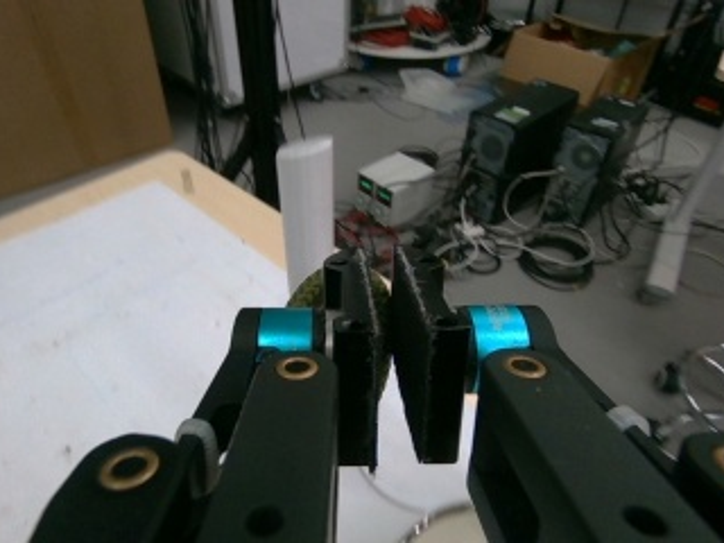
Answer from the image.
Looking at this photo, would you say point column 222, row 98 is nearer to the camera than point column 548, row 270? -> No.
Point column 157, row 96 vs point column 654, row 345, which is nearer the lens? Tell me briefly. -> Point column 654, row 345.
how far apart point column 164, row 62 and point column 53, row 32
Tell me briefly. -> approx 0.77 m
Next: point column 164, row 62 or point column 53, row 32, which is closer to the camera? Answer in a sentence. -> Point column 53, row 32 is in front.
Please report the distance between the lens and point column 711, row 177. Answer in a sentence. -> The depth is 1.46 m.
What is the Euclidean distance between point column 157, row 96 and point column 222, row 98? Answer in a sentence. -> It's about 0.26 m.
